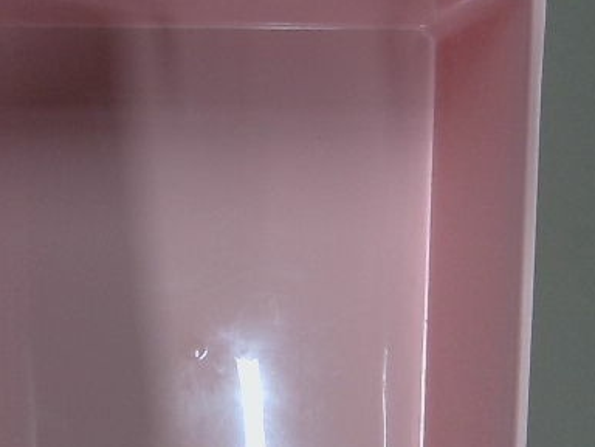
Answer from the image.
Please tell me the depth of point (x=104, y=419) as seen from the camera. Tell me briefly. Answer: The camera is separated from point (x=104, y=419) by 13.7 inches.
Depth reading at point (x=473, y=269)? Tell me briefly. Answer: The camera depth at point (x=473, y=269) is 11.5 inches.
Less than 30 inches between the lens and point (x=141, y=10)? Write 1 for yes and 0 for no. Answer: 1
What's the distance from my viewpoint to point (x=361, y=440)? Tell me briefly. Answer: The picture puts point (x=361, y=440) at a depth of 13.9 inches.
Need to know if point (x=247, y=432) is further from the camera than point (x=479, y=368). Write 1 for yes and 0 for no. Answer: 1
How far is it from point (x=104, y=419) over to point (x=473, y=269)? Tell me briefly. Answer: Between point (x=104, y=419) and point (x=473, y=269), the distance is 7.4 inches.
